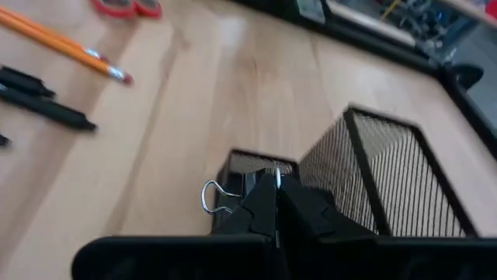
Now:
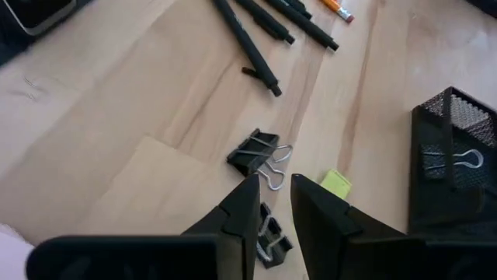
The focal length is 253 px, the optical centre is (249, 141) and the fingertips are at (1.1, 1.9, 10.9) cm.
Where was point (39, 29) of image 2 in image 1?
out of view
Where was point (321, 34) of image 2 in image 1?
[67, 115]
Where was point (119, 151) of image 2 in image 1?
out of view
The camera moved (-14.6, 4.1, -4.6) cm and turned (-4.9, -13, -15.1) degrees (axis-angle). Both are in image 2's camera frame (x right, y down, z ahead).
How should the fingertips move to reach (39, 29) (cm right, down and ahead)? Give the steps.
In image 1: out of view, so can't triangulate
Depth ≈ 15.3 cm
Right of the camera ≈ -12.9 cm
Down from the camera ≈ -6.8 cm
From the fingertips = (right, down, depth) - fingertips = (-12.9, -6.8, 15.3) - (1.1, 1.9, 10.9) = (-14.0, -8.7, 4.4) cm
Between the fingers? no
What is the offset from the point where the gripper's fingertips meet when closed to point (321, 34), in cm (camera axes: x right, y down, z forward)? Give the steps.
In image 1: (67, 115)
Lens distortion: small
Without the rotation = (67, 115) rotated by (4.9, 13, 15.1) degrees = (154, 62)
Disparity in x = 154 - 321 = -167 px
Pixels from centre = 154 - 249 = -95 px
Depth = (focal length × move right - pixels from centre × move ahead) / disparity = (253 × (-14.6) - (-95) × (-4.6)) / (-167) = (-3693.8 - 437) / (-167) = -4130.8 / (-167) = 24.7 cm
Right of the camera = (x - centre x) × depth / focal length = (321 - 249) × 24.7 / 253 = 7.0 cm
Down from the camera = (y - centre y) × depth / focal length = (34 - 141) × 24.7 / 253 = -10.4 cm
From the fingertips = (right, down, depth) - fingertips = (7.0, -10.4, 24.7) - (1.1, 1.9, 10.9) = (5.9, -12.3, 13.8) cm
Between the fingers? no
